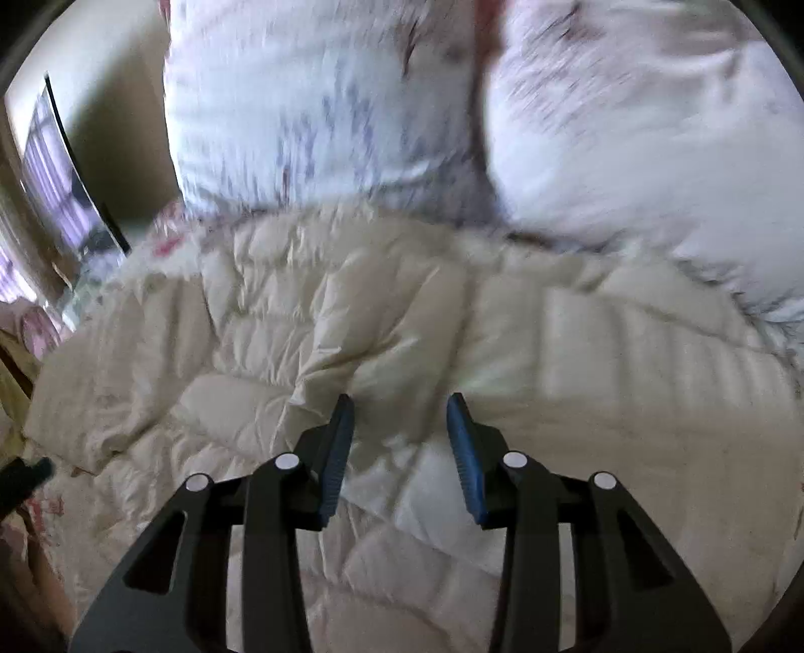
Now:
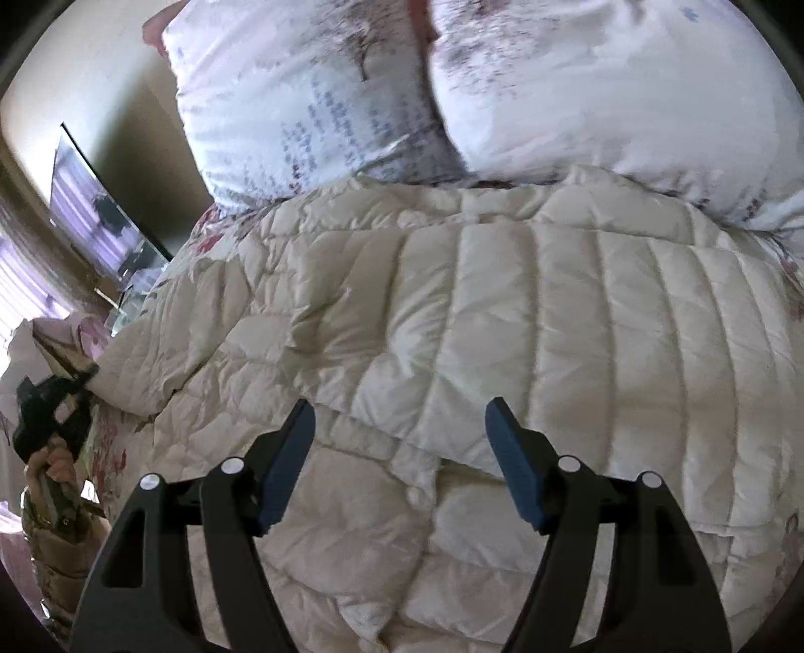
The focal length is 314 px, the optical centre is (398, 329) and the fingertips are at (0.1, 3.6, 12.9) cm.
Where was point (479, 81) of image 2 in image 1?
[551, 117]
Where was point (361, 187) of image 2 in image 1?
[376, 215]
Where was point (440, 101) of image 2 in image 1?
[490, 127]
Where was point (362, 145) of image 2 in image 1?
[380, 161]
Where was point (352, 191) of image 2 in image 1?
[363, 218]
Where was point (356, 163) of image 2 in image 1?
[367, 182]
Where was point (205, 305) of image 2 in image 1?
[153, 342]
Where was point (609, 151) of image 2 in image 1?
[675, 233]
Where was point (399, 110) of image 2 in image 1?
[439, 126]
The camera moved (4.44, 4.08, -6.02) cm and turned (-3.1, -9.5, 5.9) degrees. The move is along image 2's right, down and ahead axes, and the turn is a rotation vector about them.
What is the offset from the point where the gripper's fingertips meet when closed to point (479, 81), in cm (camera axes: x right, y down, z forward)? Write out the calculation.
Same point in image 1: (551, 117)
Lens distortion: too large to triangulate
Depth ~ 18.9 cm
Right of the camera ~ 6.6 cm
Down from the camera ~ -20.3 cm
Offset = (right, down, depth) - fingertips = (6.6, -20.3, 18.9) - (0.1, 3.6, 12.9) = (6.5, -23.9, 6.0) cm
Between the fingers? no
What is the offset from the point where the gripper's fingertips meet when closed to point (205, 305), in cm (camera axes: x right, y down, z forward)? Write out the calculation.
Same point in image 1: (153, 342)
Lens distortion: too large to triangulate
Depth ~ 28.1 cm
Right of the camera ~ -20.1 cm
Down from the camera ~ -2.5 cm
Offset = (right, down, depth) - fingertips = (-20.1, -2.5, 28.1) - (0.1, 3.6, 12.9) = (-20.2, -6.1, 15.2) cm
Between the fingers? no
